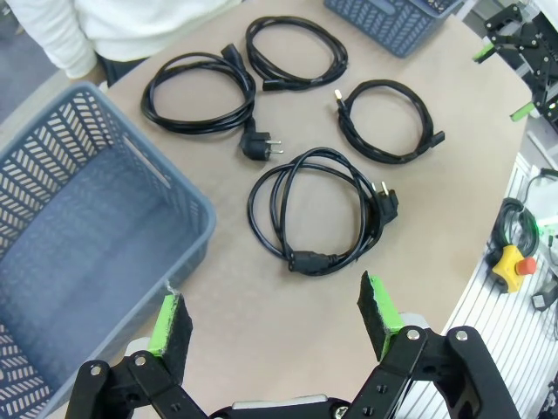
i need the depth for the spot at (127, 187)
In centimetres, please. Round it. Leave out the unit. 36
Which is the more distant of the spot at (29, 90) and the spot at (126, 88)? spot at (29, 90)
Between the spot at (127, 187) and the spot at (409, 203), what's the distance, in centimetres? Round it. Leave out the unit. 38
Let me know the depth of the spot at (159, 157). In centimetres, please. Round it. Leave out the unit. 26
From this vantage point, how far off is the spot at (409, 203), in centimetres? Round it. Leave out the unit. 43
